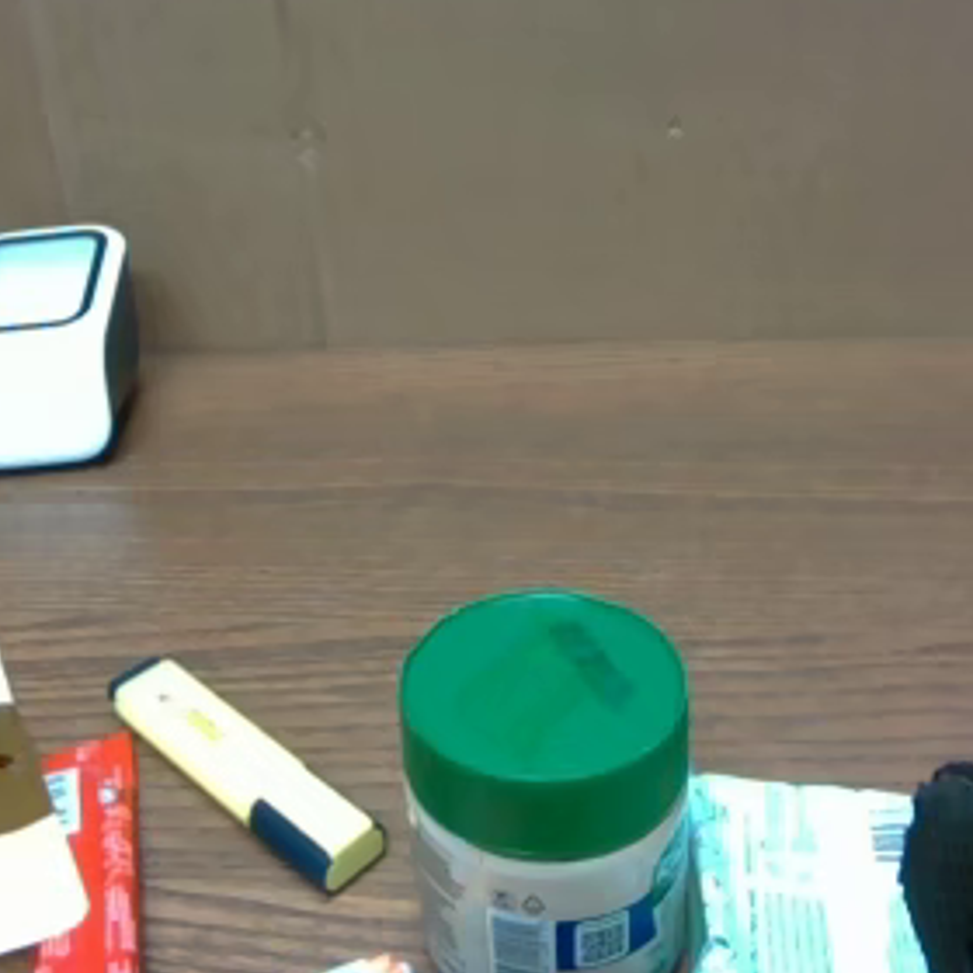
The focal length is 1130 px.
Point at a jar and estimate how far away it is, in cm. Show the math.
Position in the image: (540, 686)
Edge pixels: (411, 809), (682, 809)
Apparent span = 682 - 411 = 271 px
Actual span ≈ 5.8 cm
Depth = focal length * actual span / apparent span = 1130 * 5.8 / 271 = 24.2 cm
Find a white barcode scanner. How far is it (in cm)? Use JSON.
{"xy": [29, 349], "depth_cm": 53.2}
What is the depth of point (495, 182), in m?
0.60
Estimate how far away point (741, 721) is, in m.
0.35
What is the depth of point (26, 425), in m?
0.54
